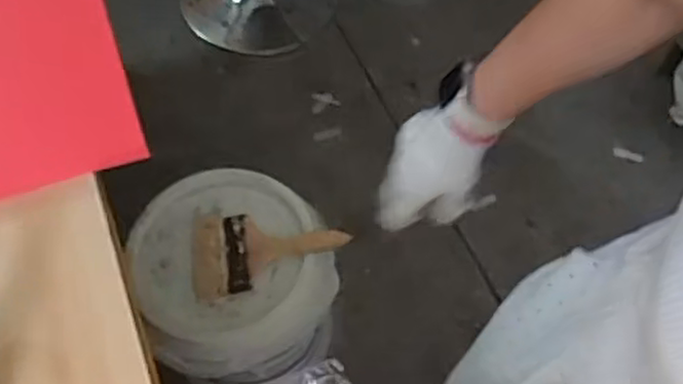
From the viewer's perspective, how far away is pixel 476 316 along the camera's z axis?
1.336 meters

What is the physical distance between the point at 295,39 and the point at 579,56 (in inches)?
49.94

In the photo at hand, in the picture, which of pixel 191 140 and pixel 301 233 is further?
pixel 191 140

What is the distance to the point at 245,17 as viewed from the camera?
1666mm

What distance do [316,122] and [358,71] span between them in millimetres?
159

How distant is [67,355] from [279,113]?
1089 mm

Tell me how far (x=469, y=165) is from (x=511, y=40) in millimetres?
132

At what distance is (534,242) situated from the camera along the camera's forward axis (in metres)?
1.549

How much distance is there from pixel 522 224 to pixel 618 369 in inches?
44.23

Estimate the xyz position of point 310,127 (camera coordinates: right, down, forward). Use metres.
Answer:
(-0.065, -0.136, 1.572)

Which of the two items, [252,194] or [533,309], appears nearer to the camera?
[533,309]

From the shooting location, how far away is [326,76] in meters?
1.624

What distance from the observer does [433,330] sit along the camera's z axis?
1.323 metres

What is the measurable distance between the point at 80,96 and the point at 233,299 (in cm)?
35.9

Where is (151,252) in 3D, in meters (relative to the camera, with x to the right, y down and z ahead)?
(-0.242, 0.077, 0.935)

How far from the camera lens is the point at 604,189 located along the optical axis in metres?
1.537

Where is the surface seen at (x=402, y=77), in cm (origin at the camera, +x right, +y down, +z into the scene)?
(13.5, -25.3, 164.2)

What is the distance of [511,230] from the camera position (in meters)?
1.542

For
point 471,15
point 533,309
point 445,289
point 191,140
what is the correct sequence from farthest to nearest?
point 471,15
point 191,140
point 445,289
point 533,309

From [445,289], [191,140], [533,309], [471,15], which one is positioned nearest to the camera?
[533,309]

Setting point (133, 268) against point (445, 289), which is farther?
point (445, 289)

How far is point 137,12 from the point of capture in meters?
1.632

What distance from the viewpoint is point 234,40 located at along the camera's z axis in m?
1.672
